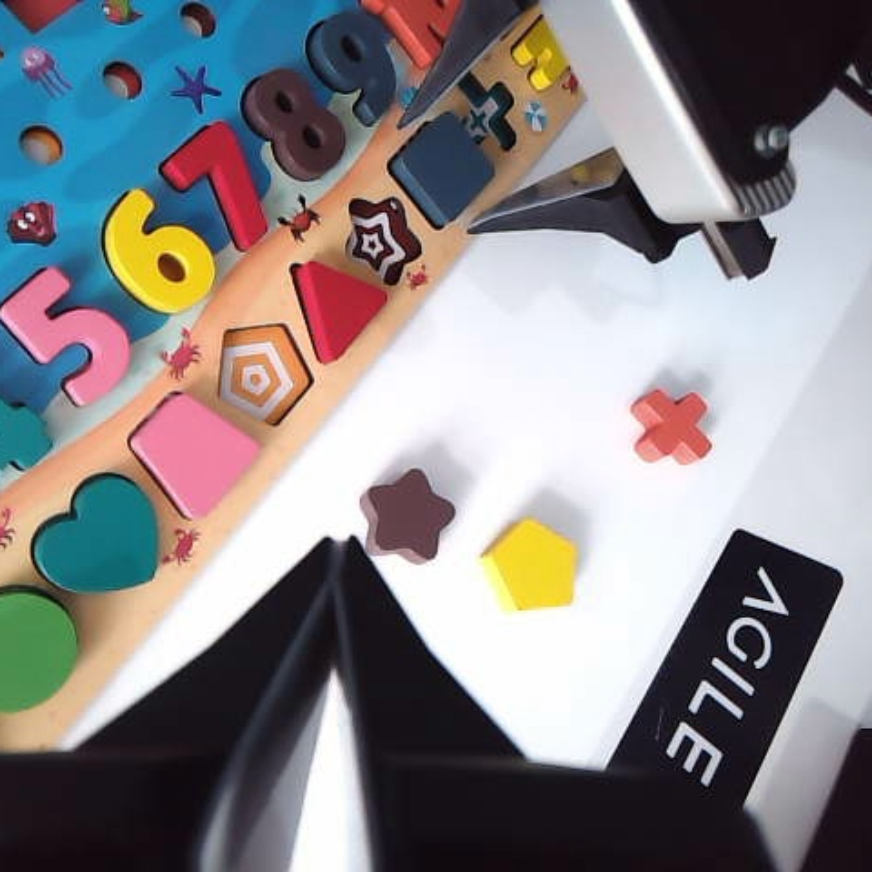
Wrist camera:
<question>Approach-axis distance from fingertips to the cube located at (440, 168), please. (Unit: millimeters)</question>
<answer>228 mm</answer>
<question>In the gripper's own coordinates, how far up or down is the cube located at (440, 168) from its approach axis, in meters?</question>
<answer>up 0.029 m</answer>
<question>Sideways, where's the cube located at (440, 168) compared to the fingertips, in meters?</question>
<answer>right 0.019 m</answer>
